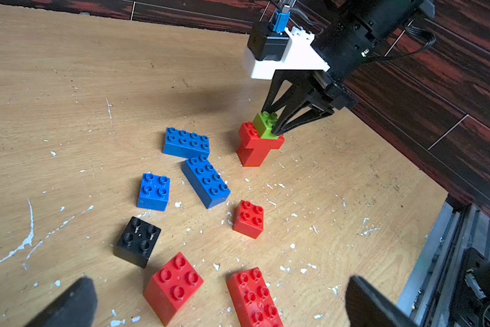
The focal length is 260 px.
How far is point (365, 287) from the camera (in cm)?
8.5
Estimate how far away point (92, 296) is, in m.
0.095
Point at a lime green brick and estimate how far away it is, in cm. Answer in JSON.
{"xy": [264, 122], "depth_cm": 34.9}
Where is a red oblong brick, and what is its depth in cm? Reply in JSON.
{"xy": [257, 311], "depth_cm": 23.3}
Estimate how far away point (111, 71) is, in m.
0.434
